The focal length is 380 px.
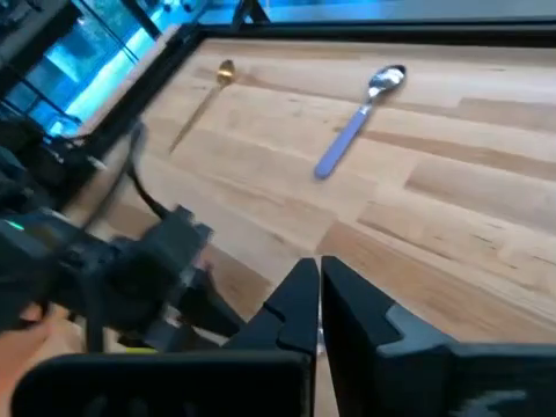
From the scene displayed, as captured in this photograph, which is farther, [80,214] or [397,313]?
[80,214]

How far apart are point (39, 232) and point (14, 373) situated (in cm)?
34.2

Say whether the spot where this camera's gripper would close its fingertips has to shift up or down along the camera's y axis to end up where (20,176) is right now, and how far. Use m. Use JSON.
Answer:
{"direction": "up", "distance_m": 0.042}

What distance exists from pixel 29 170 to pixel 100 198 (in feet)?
0.389

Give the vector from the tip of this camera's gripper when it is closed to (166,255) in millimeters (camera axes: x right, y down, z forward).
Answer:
(-86, 12, 143)

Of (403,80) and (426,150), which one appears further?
(403,80)

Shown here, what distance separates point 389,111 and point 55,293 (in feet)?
1.141

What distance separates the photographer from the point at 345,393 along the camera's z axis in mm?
76

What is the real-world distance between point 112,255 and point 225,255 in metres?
0.149

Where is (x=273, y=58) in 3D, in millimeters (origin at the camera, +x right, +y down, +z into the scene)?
(-6, -227, 569)

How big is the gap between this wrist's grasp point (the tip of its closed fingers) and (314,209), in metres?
0.274

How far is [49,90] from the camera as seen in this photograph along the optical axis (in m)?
2.980

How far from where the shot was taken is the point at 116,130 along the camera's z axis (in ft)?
2.187

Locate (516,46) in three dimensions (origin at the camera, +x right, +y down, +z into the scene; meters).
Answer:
(0.235, -0.159, 0.367)

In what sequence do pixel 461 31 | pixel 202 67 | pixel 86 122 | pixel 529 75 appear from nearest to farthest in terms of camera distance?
1. pixel 529 75
2. pixel 461 31
3. pixel 202 67
4. pixel 86 122

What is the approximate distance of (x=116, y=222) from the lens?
53.7cm

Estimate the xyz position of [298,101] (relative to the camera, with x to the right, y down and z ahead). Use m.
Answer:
(0.026, -0.138, 0.487)

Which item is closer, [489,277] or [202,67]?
[489,277]

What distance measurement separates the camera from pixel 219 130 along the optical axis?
0.535m

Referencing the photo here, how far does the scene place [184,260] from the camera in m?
0.263

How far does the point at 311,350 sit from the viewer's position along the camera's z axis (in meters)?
0.059

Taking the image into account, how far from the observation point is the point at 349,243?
341 mm

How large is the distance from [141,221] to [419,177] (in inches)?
14.09

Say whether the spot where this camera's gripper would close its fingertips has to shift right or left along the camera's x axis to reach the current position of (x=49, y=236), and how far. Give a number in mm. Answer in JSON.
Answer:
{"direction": "left", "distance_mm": 155}

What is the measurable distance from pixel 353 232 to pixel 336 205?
37 millimetres

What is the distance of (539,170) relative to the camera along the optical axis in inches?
11.57

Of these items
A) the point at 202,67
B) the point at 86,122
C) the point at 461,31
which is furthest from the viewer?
the point at 86,122
